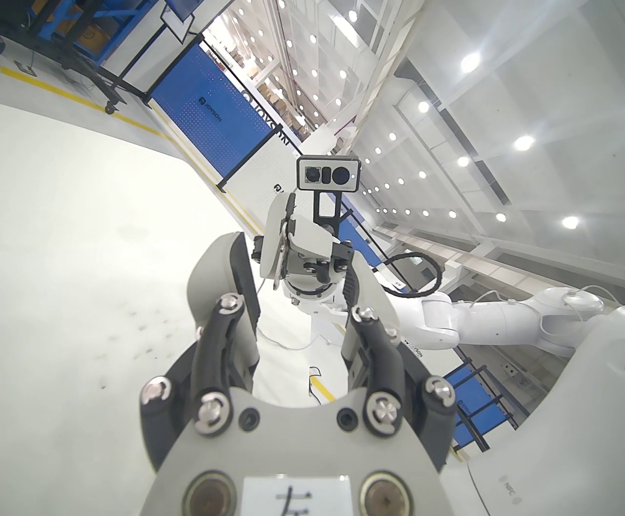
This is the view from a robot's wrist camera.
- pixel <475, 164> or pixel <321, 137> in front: pixel <475, 164>
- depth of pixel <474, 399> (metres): 2.99
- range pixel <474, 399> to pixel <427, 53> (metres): 5.82
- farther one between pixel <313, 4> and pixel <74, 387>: pixel <313, 4>
